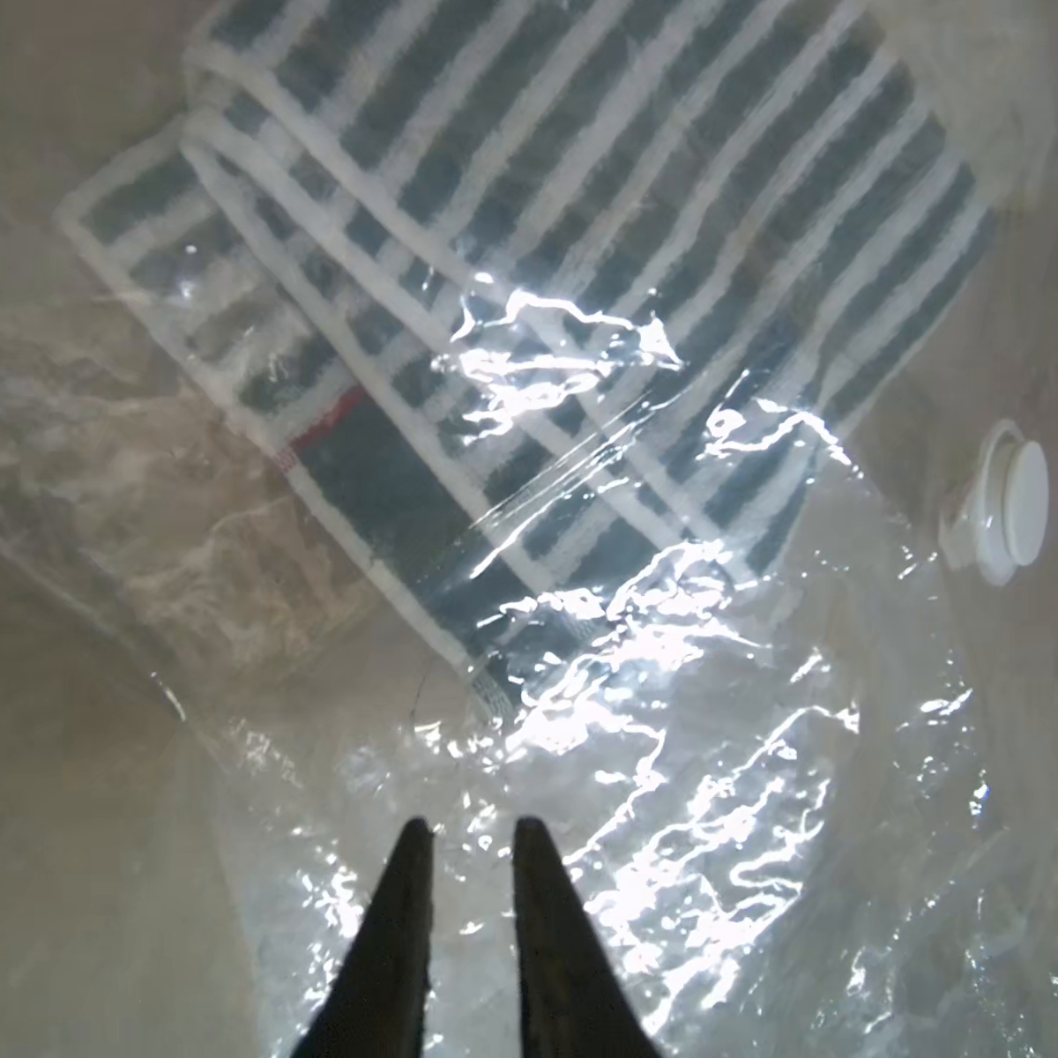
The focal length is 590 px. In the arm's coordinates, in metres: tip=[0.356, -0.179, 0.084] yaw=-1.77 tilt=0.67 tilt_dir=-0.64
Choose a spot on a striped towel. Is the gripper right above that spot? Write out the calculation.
Striped towel: pixel (612, 233)
Where the gripper would land: (398, 749)
Offset right in the image: about 0.044 m
Offset up in the image: about 0.123 m
Image right, in the arm's axes = (cos(yaw), sin(yaw)) = (cos(-1.77), sin(-1.77)) = (-0.198, -0.980)
Image up, in the arm's axes = (-sin(yaw), cos(yaw)) = (0.980, -0.198)
Move = offset right * image right + offset up * image up = 0.044 * (-0.198, -0.980) + 0.123 * (0.980, -0.198) = (0.112, -0.067) m
New position = tip + move = (0.356, -0.179) + (0.112, -0.067) = (0.468, -0.246) m
Distance to move = sqrt(0.112^2 + (-0.067)^2) = 0.131 m
Lined up (within 0.02 m)? 0.131 >= 0.02, so no
